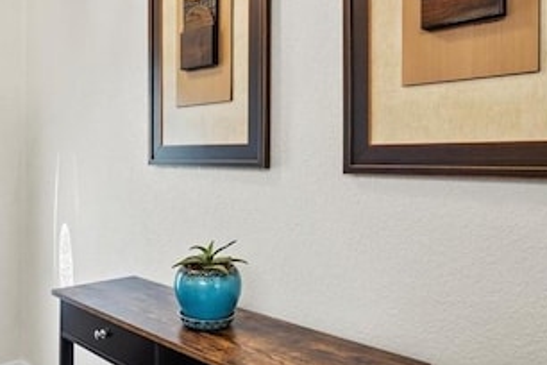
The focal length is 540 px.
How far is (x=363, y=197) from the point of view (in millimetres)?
1395

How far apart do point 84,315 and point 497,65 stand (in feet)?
4.31

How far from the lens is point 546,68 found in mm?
1110

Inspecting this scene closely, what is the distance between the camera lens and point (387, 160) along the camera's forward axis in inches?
52.4

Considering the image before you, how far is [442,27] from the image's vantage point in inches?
48.6

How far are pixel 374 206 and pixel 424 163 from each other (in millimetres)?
169

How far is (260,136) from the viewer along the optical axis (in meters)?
1.58

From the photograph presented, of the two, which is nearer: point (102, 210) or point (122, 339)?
point (122, 339)

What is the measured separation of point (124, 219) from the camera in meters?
2.11

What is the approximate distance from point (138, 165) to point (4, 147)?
1.14 meters

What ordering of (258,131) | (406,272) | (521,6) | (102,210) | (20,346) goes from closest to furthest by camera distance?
(521,6) → (406,272) → (258,131) → (102,210) → (20,346)

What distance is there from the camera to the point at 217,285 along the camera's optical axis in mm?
1392

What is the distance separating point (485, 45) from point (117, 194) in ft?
4.88

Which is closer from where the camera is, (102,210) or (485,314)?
(485,314)

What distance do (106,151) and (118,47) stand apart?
1.43 ft

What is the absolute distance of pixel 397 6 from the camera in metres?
1.30

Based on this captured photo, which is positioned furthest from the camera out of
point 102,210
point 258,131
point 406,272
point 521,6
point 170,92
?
point 102,210

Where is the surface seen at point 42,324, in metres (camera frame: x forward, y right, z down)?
(2.66, -1.18, 0.72)

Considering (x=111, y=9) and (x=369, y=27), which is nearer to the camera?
(x=369, y=27)

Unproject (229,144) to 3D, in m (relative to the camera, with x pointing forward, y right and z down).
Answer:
(1.68, -0.14, -0.12)

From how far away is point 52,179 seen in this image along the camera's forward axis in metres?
2.57

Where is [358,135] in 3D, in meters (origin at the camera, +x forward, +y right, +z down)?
(1.38, 0.20, -0.12)

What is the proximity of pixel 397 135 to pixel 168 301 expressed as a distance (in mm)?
867
